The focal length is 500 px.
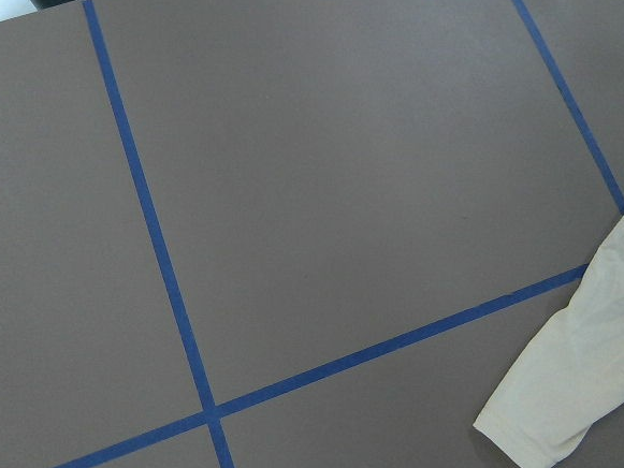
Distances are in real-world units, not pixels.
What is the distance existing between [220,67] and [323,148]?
0.406 feet

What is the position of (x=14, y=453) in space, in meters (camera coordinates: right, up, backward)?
(-0.227, -0.168, -0.383)

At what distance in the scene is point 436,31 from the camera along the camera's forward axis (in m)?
0.482

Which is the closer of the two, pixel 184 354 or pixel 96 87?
pixel 184 354

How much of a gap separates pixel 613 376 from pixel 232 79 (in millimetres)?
419

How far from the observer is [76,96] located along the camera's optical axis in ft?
1.479

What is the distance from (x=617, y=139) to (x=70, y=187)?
498 mm

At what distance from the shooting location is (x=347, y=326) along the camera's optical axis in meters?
0.414

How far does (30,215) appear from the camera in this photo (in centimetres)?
42.4

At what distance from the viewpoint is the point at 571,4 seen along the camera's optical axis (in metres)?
0.496

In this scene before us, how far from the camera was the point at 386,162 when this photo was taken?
44.9cm

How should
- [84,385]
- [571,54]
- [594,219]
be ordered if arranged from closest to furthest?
[84,385] → [594,219] → [571,54]

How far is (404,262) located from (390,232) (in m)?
0.029

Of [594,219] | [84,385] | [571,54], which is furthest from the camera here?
[571,54]

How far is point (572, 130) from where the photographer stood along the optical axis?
46.5 cm

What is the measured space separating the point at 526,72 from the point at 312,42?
20.8 cm

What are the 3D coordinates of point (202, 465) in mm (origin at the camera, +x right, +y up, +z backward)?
(-84, -178, -386)

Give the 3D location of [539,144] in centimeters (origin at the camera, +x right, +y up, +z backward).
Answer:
(21.1, 8.3, -46.0)

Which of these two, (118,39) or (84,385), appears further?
(118,39)

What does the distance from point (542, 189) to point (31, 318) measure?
451 millimetres

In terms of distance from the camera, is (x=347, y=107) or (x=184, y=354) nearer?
(x=184, y=354)

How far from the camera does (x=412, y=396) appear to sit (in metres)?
0.404

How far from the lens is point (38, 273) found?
0.414 m
